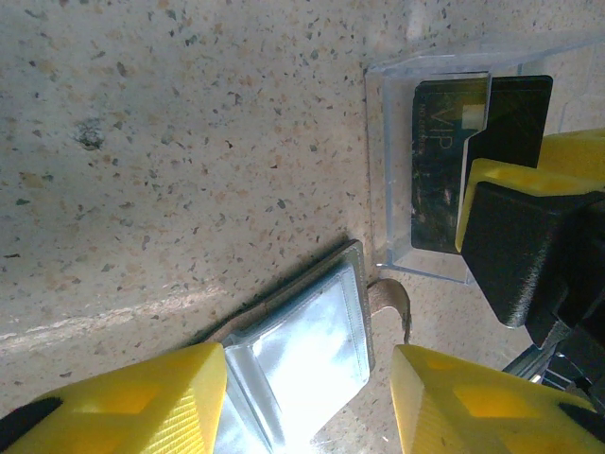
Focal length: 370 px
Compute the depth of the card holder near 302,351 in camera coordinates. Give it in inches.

Its depth is about 6.7 in.

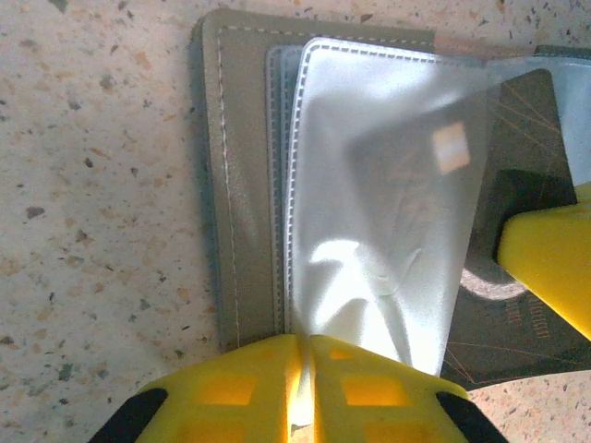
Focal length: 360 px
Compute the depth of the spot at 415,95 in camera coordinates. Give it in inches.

Its depth is about 3.4 in.

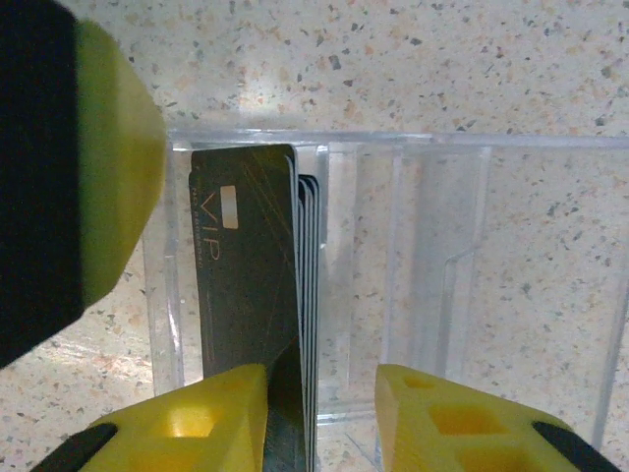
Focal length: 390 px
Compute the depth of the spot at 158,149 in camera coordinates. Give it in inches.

Its depth is about 2.9 in.

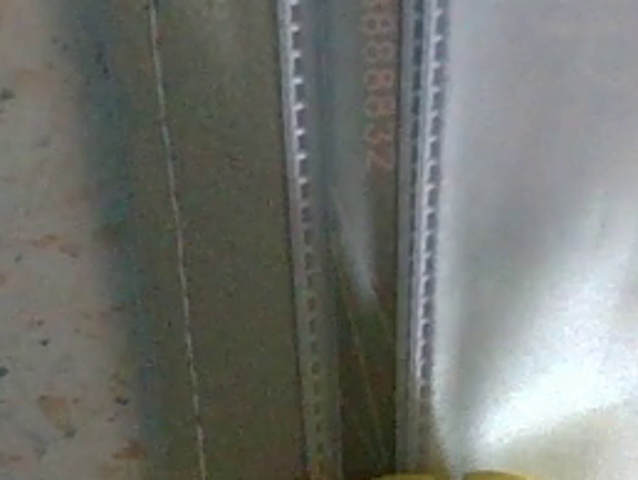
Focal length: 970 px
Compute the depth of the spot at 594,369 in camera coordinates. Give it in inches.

Its depth is about 3.6 in.

